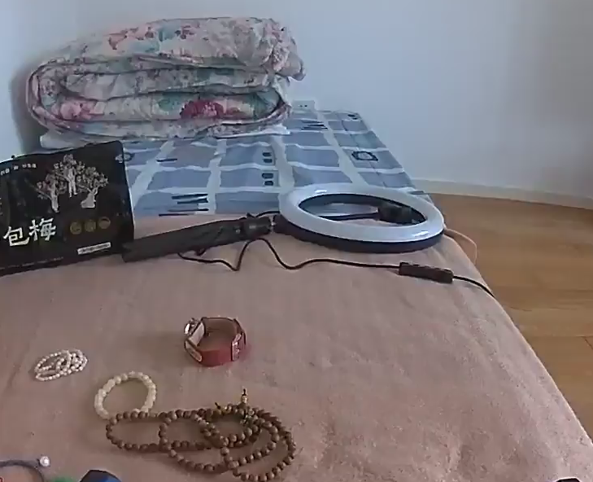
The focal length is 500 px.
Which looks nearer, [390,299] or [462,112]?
[390,299]

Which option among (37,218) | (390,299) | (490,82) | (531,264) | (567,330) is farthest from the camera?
(490,82)

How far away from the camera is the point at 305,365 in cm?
44.6

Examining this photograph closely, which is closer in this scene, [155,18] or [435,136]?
[155,18]

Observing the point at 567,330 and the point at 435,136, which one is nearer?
the point at 567,330

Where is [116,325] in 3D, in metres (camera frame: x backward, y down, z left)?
(-0.500, 0.083, 0.191)

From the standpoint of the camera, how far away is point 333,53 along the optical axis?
1681 mm

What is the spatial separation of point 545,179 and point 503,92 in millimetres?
422

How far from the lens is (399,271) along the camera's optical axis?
2.028ft

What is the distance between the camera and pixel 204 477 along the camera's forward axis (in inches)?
12.88

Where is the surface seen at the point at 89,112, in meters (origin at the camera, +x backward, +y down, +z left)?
(-1.231, -0.358, 0.548)

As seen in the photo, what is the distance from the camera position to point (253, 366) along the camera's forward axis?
443 mm

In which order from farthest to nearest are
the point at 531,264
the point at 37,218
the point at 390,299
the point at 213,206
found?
the point at 531,264 → the point at 213,206 → the point at 37,218 → the point at 390,299

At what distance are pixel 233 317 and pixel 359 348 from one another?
5.43 inches

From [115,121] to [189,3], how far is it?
59.6 cm

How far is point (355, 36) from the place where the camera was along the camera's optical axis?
1.657 metres

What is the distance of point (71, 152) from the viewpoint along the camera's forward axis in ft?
1.952

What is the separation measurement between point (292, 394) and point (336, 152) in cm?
89.4

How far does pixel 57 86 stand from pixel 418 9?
3.952 ft

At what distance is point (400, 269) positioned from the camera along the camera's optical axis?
62.2 centimetres

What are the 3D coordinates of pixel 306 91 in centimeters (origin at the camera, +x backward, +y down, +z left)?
(-173.6, -53.6, -2.9)

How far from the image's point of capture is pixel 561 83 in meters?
1.722

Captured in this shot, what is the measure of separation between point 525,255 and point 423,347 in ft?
3.761
